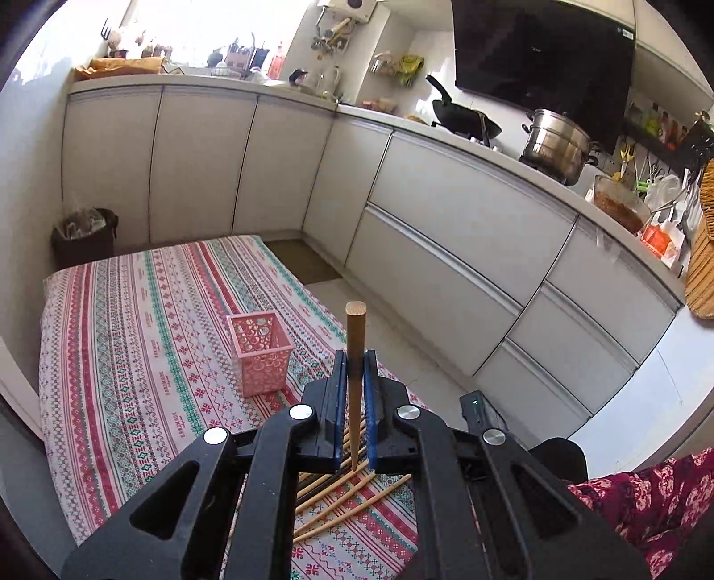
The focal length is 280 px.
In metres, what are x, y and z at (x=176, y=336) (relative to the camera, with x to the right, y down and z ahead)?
(-0.302, 0.074, 0.384)

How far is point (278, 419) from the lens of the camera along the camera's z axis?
7.3 cm

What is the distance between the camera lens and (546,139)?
0.677 m

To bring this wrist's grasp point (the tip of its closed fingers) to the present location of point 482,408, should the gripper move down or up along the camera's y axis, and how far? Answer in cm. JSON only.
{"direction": "down", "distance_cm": 10.8}

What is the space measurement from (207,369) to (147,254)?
1.164ft

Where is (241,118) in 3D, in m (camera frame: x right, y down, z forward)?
(-0.451, -0.679, 0.852)

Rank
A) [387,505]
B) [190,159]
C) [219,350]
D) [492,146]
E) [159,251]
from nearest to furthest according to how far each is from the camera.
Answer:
1. [387,505]
2. [219,350]
3. [159,251]
4. [190,159]
5. [492,146]

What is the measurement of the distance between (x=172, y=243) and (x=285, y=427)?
121.4 cm

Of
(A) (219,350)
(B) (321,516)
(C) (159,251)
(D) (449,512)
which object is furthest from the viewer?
(C) (159,251)

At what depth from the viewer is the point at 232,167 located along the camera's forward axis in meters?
0.971

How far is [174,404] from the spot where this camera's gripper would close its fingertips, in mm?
324

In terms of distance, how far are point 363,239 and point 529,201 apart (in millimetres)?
675

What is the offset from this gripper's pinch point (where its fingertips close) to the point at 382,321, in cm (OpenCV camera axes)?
(10.8, 8.6, 101.2)

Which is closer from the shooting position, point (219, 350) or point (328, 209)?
point (219, 350)

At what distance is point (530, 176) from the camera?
59.7 cm

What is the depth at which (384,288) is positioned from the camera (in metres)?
1.098

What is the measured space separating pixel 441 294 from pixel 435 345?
0.650 ft

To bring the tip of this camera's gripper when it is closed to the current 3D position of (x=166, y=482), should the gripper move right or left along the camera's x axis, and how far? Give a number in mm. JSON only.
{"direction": "left", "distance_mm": 46}

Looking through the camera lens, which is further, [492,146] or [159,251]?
[492,146]

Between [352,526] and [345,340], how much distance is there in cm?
33.6

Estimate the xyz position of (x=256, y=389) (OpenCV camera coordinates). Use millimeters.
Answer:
(-141, 138, 354)

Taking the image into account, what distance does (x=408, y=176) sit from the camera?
0.913m

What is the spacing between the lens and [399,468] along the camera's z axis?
65 millimetres

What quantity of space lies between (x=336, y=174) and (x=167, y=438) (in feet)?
3.866

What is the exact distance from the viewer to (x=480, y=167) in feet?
2.354

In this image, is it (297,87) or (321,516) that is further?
(297,87)

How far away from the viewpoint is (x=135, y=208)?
76.5 cm
